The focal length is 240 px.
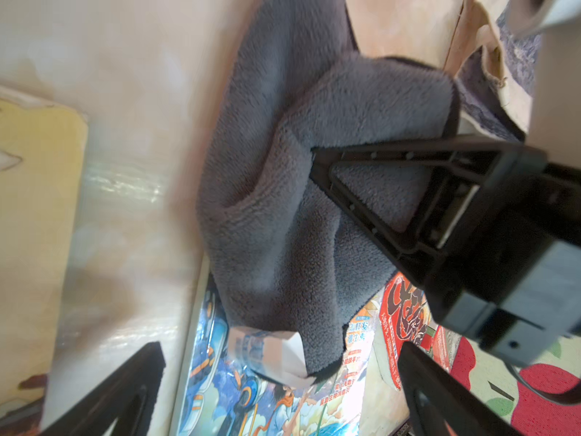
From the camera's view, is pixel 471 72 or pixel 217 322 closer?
pixel 217 322

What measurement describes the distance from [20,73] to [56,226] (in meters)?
0.047

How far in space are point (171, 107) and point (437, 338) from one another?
0.445 meters

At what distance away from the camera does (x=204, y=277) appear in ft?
0.417

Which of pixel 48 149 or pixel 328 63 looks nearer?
pixel 48 149

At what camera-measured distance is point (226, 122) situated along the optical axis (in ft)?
0.365

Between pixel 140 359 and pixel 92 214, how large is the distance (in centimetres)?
5.4

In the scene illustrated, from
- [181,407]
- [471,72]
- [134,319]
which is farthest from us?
[471,72]

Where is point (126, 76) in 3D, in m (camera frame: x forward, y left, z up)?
(0.092, 0.065, 0.052)

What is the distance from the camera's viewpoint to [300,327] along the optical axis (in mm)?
120

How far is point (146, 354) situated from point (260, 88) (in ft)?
0.361

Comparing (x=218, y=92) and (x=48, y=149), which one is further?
(x=218, y=92)

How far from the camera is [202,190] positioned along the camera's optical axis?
11.0cm

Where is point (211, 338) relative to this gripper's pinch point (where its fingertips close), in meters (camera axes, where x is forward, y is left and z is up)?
(0.037, 0.040, -0.013)

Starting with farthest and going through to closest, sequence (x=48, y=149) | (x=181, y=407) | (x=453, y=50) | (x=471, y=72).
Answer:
(x=453, y=50), (x=471, y=72), (x=181, y=407), (x=48, y=149)

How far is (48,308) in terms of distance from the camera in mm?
84

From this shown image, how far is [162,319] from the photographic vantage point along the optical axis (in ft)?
0.379

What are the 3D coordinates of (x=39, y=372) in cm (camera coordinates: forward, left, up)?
(8.3, 8.9, -5.1)

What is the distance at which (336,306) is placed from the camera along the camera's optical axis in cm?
12.6

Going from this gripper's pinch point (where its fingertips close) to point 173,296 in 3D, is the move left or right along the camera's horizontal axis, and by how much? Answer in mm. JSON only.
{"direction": "left", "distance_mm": 54}

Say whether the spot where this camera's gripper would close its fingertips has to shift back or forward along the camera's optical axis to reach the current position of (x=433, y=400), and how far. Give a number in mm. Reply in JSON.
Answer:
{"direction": "back", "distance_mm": 18}

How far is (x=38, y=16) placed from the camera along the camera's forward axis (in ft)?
0.243

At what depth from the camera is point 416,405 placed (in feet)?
0.285

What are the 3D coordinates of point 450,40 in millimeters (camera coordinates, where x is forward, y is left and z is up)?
(334, -216, 225)

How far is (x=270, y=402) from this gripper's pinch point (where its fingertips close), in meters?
0.109

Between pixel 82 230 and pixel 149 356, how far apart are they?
51 mm
